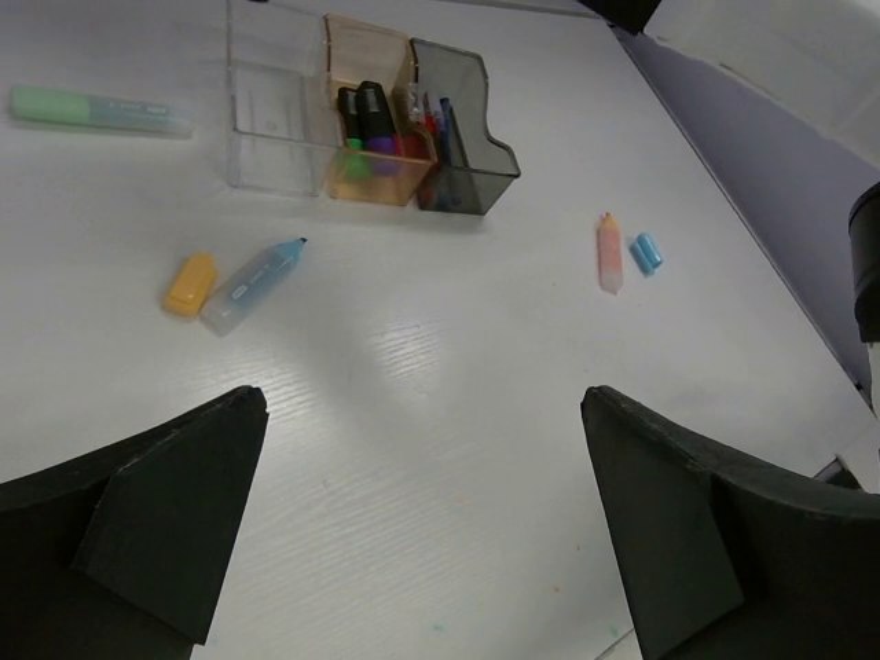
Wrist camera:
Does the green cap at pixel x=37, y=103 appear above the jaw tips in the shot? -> yes
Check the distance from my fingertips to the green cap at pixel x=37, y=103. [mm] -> approx. 410 mm
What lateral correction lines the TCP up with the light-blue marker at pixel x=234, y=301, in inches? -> 5.6 in to the left
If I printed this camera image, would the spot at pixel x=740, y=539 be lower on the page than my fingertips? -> yes
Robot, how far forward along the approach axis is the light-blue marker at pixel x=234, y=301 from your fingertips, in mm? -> approx. 177 mm
